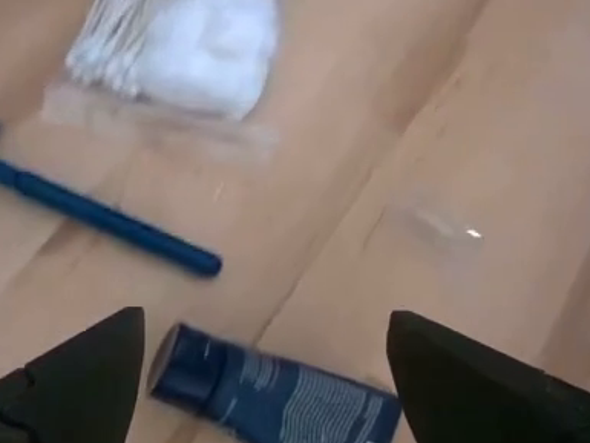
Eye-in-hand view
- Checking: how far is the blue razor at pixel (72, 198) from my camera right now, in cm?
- Depth: 18.0 cm.
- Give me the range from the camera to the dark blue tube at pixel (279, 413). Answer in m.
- Approximately 0.176 m.
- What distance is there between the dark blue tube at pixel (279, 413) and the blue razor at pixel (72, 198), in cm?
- roughly 11.1 cm
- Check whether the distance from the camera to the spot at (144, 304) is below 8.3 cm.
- No
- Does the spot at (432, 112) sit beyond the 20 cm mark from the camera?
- Yes
